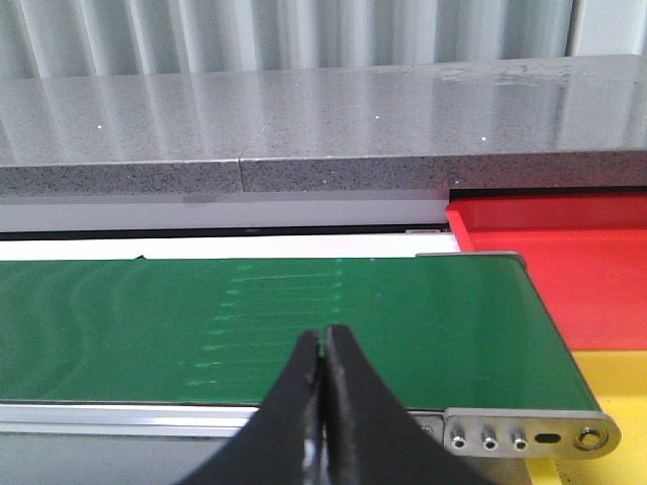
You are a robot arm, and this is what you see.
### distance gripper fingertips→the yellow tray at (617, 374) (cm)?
28.2

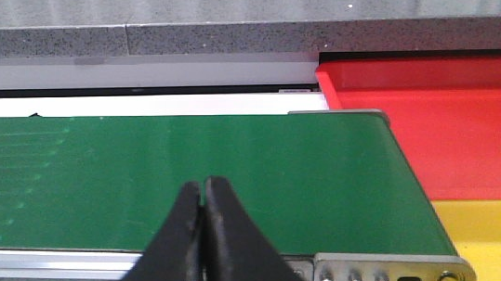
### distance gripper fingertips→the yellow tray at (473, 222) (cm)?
28.2

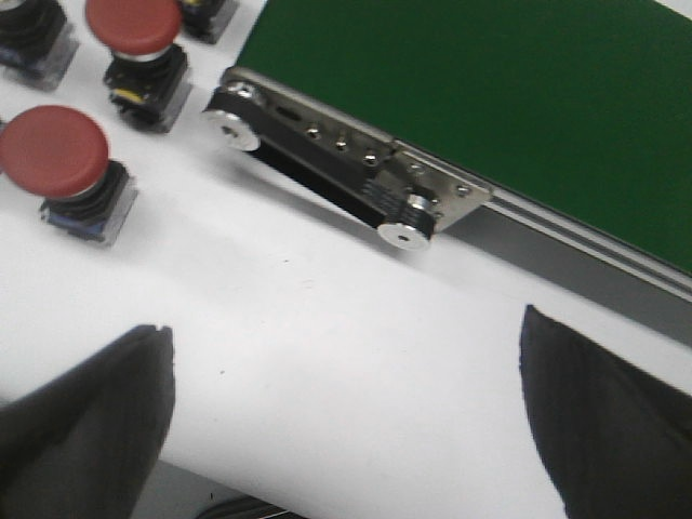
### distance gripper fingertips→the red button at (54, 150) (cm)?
15.9

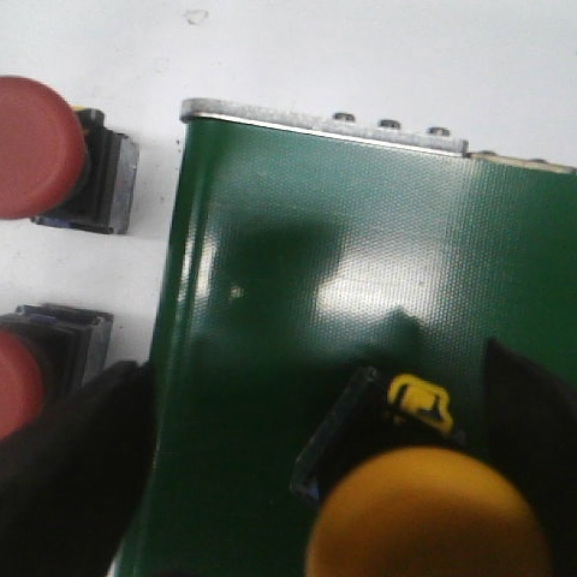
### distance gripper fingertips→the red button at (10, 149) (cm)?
10.9

